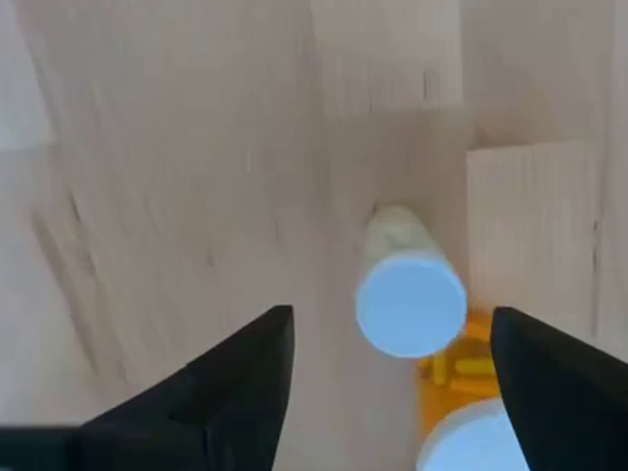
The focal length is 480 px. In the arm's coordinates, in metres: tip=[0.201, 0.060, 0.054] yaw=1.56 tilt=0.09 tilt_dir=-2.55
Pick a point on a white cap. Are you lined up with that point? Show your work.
White cap: pixel (411, 292)
Spot straight below the gripper: (394, 317)
Error right in the picture ~ 0.004 m
Error up in the picture ~ 0.006 m
Picture right, in the arm's axes = (cos(yaw), sin(yaw)) = (cos(1.56), sin(1.56)) = (0.011, 1.000)
Picture up, in the arm's axes = (-sin(yaw), cos(yaw)) = (-1.000, 0.011)
Move = error right * picture right + error up * picture up = 0.004 * (0.011, 1.000) + 0.006 * (-1.000, 0.011) = (-0.006, 0.004) m
New position = tip + move = (0.201, 0.060) + (-0.006, 0.004) = (0.195, 0.064) m
Length of the move = sqrt((-0.006)**2 + 0.004**2) = 0.007 m
Lined up (within 0.02 m)? 0.007 < 0.02, so yes
